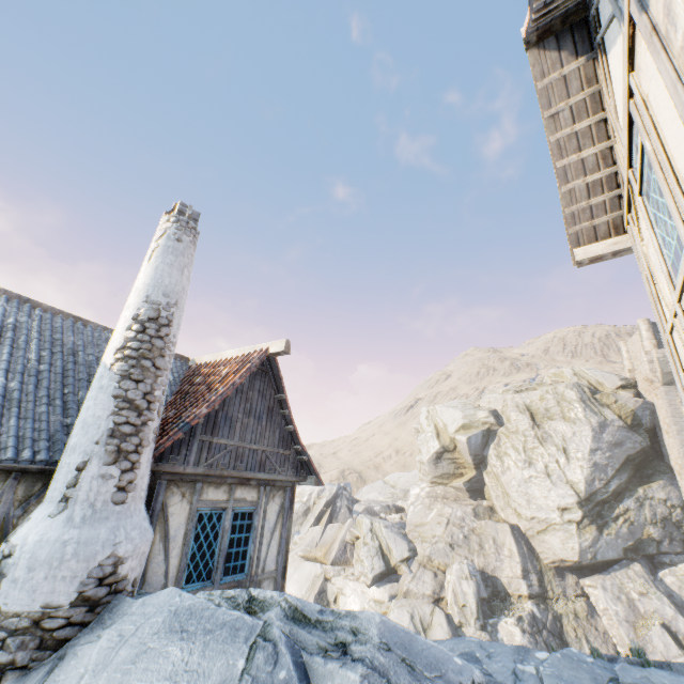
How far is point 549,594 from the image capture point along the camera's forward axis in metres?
23.9

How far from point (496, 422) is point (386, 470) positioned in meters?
29.0

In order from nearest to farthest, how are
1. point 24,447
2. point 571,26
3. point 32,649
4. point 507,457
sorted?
point 32,649 < point 24,447 < point 571,26 < point 507,457

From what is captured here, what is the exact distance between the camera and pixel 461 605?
22875 mm

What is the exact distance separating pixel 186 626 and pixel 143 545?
4.90 ft

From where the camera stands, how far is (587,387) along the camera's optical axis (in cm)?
3198

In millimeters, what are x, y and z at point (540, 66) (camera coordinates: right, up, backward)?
(3220, 4470, -5555)

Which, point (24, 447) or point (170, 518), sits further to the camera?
point (170, 518)

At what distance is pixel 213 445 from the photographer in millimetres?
6816

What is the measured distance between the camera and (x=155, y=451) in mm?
5531

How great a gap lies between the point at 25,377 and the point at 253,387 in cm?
397

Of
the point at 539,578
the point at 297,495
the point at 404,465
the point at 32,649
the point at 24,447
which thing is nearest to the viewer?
the point at 32,649

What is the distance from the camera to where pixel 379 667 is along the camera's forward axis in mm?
3637

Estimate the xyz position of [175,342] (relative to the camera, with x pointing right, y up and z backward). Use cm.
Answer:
(-300, -1, -618)

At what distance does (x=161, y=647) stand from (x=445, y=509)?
3162 cm

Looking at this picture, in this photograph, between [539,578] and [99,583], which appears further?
[539,578]

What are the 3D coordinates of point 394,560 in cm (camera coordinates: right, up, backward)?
(417, -1724, -2698)

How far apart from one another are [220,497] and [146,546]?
79.4 inches

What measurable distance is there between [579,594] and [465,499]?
9984 millimetres

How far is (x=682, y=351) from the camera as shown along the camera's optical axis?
12.6 ft

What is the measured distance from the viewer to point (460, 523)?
29234mm

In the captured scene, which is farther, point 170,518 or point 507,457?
point 507,457

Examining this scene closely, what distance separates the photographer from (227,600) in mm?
5031
